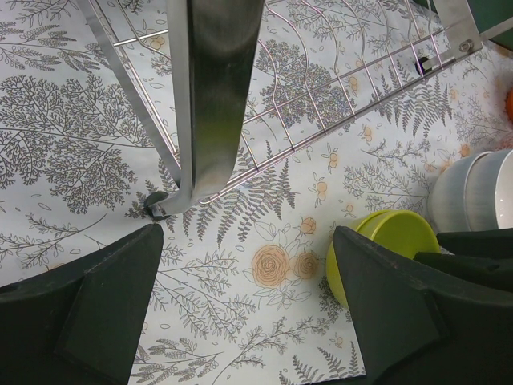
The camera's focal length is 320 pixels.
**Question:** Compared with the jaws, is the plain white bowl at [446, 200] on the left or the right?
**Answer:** right

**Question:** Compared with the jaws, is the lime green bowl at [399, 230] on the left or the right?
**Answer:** right

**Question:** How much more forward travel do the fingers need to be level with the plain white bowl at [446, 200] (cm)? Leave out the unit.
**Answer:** 13.8

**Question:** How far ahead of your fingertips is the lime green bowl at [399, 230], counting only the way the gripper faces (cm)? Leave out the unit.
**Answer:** 8.8

